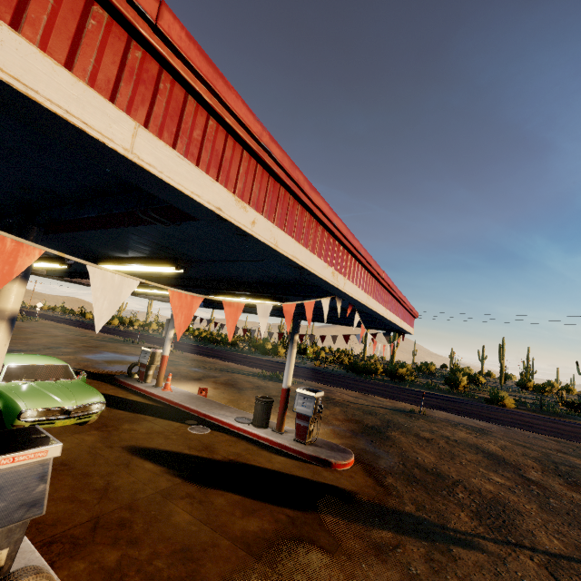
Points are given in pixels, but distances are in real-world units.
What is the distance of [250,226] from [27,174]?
7.01 feet

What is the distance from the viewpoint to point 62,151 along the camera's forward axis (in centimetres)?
209

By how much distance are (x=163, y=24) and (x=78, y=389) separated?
8.96m

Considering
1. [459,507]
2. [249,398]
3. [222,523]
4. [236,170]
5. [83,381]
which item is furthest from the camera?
[249,398]

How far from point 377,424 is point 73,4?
13.7 m

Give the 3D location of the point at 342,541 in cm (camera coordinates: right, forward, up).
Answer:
(90, 504, -435)

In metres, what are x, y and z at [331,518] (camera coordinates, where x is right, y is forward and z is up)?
(0.80, 5.62, -4.41)

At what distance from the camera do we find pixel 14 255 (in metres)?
1.37

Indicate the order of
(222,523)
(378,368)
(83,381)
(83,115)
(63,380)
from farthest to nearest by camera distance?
1. (378,368)
2. (83,381)
3. (63,380)
4. (222,523)
5. (83,115)

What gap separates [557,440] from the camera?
13492 mm

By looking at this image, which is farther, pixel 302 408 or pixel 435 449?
pixel 435 449

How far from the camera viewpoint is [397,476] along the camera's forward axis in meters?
7.96

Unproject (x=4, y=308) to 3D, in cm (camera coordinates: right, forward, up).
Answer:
(-336, 341, -21)

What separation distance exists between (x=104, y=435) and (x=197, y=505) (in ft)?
12.2

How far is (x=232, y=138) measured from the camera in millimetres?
2092

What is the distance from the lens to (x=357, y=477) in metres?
7.49

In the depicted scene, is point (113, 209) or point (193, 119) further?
point (113, 209)

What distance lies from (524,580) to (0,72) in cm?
807

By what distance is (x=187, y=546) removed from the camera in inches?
168

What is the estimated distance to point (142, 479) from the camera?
229 inches

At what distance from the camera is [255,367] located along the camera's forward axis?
77.6 feet

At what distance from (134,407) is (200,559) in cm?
729

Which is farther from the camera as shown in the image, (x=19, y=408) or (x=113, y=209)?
(x=19, y=408)
